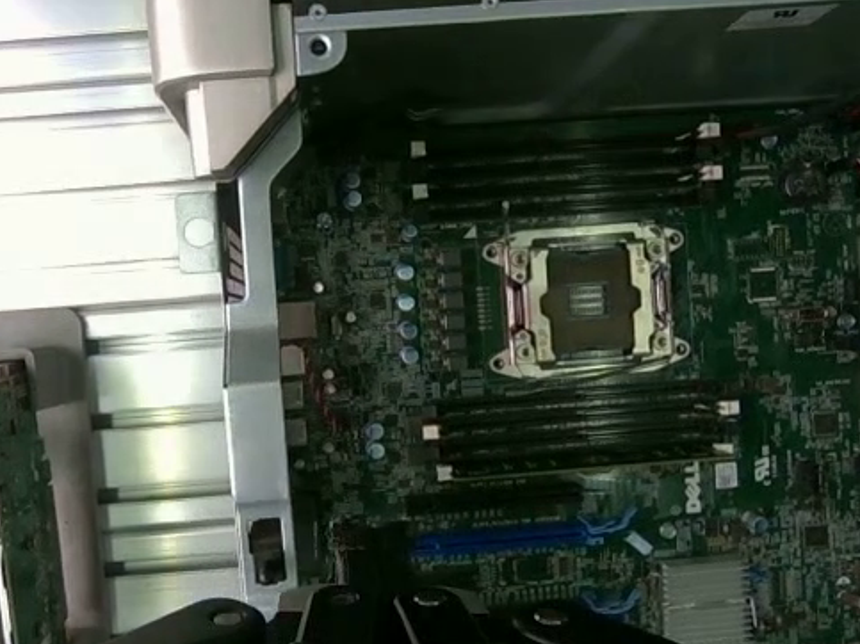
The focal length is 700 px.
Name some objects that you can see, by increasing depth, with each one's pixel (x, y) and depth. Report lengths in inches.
blue plastic part: [625, 605], 13.8 in
blue plastic part: [579, 532], 13.9 in

